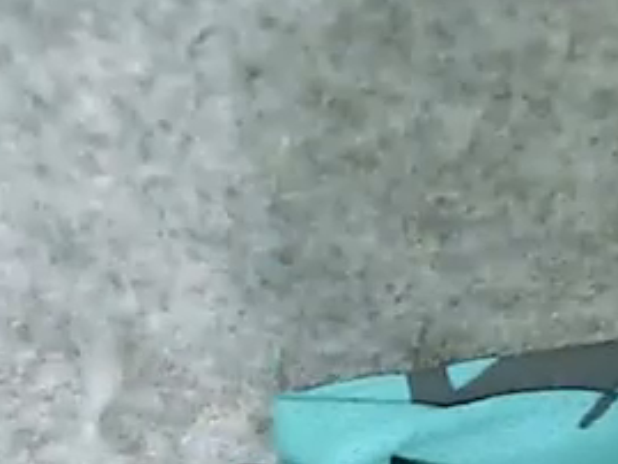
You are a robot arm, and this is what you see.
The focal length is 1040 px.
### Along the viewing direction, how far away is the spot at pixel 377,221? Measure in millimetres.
Approximately 121mm.

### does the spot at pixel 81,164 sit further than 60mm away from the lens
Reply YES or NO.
YES

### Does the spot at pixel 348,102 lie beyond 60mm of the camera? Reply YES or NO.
YES

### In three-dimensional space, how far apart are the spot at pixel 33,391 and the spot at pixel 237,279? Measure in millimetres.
Estimated: 30mm.

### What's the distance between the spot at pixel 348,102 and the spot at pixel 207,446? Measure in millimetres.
They're about 47mm apart.

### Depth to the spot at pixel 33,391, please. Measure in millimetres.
Roughly 128mm from the viewpoint.

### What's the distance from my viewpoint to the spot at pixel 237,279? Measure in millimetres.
It's about 123mm away.

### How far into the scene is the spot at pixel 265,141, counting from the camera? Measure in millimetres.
About 117mm from the camera.

